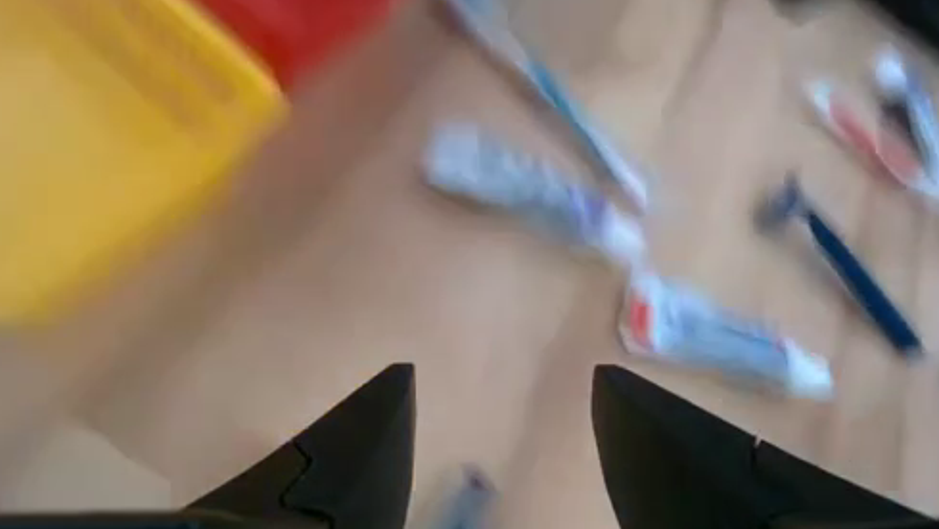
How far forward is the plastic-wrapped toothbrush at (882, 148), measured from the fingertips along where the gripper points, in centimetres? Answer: 31.5 centimetres
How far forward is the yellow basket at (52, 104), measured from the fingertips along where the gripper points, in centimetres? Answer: 14.3 centimetres
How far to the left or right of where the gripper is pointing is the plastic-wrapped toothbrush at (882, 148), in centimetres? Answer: 27.1 centimetres to the right
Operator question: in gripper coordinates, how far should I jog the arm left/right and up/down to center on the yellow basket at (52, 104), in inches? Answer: 6.3 inches to the left; 1.7 inches up
